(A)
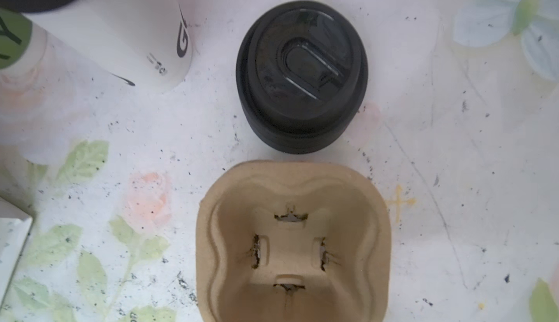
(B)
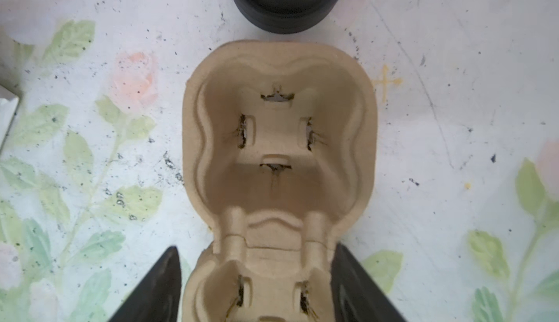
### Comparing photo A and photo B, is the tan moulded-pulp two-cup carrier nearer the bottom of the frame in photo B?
no

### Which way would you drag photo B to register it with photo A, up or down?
down

